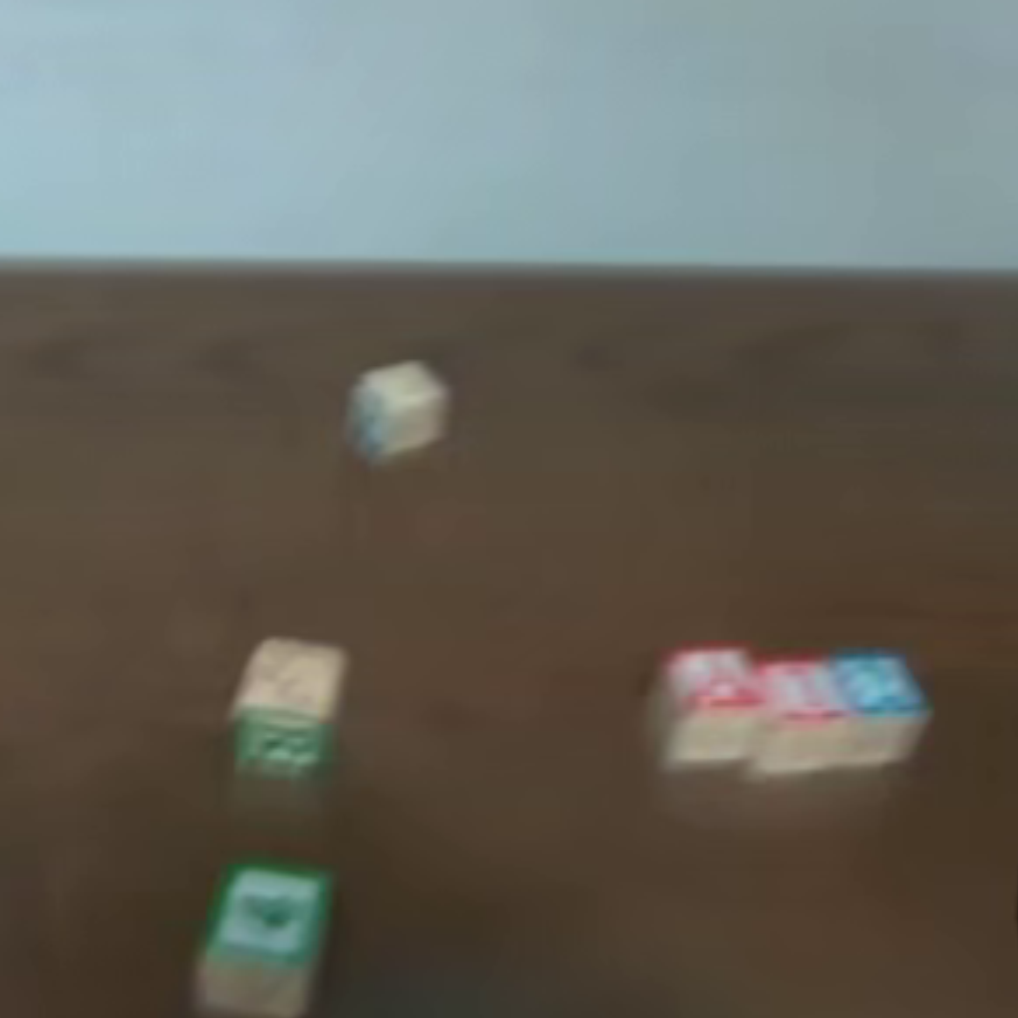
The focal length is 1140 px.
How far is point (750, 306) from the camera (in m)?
0.71
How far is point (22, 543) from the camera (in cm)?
46.3
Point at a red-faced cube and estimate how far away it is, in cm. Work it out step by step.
Location: (708, 680)
Opposite edges: (708, 648), (708, 764)
Size in pixels = 764 - 648 = 116 px
True size: about 4.2 cm
Depth = focal length * true size / size in pixels = 1140 * 4.2 / 116 = 41.3 cm
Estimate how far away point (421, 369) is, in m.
0.60
